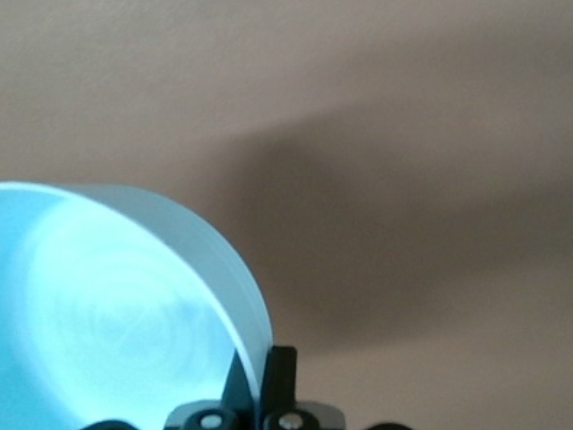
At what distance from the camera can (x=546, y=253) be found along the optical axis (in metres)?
0.257

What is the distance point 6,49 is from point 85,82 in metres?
0.042

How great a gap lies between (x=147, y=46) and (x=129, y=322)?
0.132m

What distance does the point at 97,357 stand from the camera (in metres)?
0.194

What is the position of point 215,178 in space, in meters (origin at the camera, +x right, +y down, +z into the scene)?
(-0.034, -0.018, 0.272)

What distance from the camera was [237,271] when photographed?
154 mm

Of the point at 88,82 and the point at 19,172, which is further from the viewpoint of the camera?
the point at 19,172

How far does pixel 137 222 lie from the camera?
13.6 cm

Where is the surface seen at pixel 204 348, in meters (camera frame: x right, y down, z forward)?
(-0.027, 0.044, 0.189)

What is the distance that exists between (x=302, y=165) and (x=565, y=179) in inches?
4.68

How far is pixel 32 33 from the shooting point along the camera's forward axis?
263mm

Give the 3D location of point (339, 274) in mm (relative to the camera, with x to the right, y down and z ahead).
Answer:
(27, 29, 279)

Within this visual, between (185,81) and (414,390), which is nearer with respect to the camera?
(185,81)

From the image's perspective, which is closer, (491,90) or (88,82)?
(491,90)

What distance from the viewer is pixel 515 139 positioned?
0.795ft

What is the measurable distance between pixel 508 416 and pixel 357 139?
0.533 ft

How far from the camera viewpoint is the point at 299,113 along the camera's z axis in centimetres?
25.5

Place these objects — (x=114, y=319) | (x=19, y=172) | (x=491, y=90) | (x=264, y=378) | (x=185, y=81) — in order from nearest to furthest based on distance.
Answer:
(x=264, y=378) → (x=114, y=319) → (x=491, y=90) → (x=185, y=81) → (x=19, y=172)

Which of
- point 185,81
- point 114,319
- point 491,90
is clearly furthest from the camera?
point 185,81

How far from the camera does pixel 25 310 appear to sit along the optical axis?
189mm

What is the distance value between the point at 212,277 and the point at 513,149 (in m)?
0.165

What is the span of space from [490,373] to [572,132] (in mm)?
126

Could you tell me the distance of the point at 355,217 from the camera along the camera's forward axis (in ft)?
0.880
